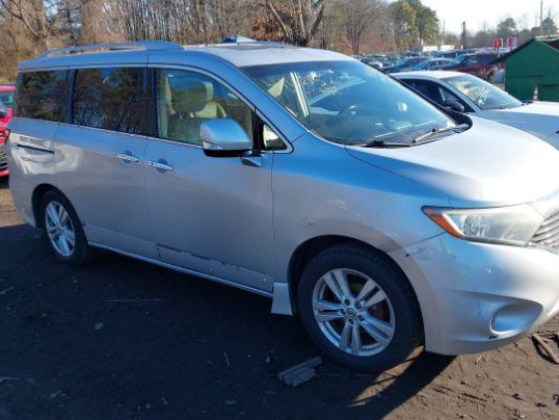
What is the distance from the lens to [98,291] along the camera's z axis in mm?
4821

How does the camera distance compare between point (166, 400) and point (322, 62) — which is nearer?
point (166, 400)

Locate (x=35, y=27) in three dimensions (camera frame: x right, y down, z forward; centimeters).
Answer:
(-1314, -983, 3111)

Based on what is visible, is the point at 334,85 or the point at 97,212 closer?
the point at 334,85

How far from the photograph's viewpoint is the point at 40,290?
4928 mm

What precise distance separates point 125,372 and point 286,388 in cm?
103

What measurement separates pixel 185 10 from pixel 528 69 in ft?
60.3

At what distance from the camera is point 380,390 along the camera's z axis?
3203mm

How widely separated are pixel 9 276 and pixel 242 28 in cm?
1923

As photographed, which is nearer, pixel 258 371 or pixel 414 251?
pixel 414 251

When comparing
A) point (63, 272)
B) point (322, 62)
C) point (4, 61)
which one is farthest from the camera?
point (4, 61)

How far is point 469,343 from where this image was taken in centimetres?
292

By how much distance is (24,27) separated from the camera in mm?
33460

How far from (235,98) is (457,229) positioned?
1.70m

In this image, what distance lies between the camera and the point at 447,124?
405 centimetres

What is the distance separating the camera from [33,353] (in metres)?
3.85

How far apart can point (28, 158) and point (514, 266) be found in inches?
174

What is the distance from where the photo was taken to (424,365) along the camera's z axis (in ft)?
11.2

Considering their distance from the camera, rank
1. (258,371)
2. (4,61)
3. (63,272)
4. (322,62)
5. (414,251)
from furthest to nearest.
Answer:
1. (4,61)
2. (63,272)
3. (322,62)
4. (258,371)
5. (414,251)

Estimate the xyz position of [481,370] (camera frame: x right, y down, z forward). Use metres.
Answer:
(1.20, 0.95, 3.34)

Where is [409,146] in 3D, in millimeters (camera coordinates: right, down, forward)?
(778, -381, 3375)

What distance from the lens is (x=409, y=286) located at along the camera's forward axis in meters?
3.01

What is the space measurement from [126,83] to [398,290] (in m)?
2.73
